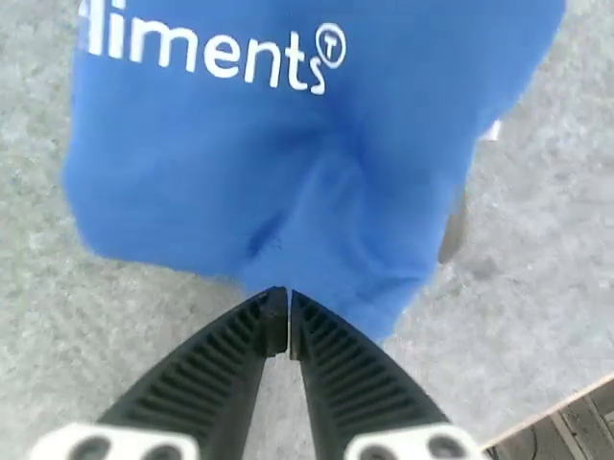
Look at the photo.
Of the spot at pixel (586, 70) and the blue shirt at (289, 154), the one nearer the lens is the blue shirt at (289, 154).
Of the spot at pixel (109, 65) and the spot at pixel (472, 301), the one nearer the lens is the spot at pixel (109, 65).
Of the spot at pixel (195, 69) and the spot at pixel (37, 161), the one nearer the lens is the spot at pixel (195, 69).
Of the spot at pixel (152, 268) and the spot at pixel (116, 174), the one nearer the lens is the spot at pixel (116, 174).
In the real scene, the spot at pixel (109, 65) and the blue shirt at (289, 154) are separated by 7.0 centimeters, point to point.
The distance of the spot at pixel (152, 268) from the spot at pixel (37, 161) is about 7.7 centimeters.
